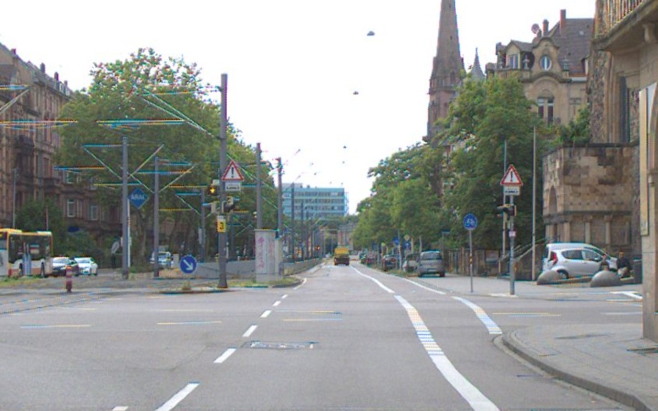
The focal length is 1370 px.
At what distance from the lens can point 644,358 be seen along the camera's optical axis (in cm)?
1817

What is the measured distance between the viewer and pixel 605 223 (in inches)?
2838

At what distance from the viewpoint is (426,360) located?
20081 millimetres

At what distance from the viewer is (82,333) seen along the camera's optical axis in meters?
24.4

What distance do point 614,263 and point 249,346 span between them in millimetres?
44113

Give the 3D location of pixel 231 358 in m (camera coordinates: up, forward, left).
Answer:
(-2.07, 19.36, 1.38)

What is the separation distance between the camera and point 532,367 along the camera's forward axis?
19.3m

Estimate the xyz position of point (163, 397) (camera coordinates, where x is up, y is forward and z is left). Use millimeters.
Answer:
(-1884, 14046, 1693)

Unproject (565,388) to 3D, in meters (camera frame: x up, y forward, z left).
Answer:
(-2.01, 15.62, -2.72)

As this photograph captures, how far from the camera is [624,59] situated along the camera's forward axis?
22536 millimetres

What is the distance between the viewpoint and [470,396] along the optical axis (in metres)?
14.5

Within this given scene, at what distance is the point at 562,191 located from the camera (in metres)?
71.9

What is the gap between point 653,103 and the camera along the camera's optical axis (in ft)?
68.7
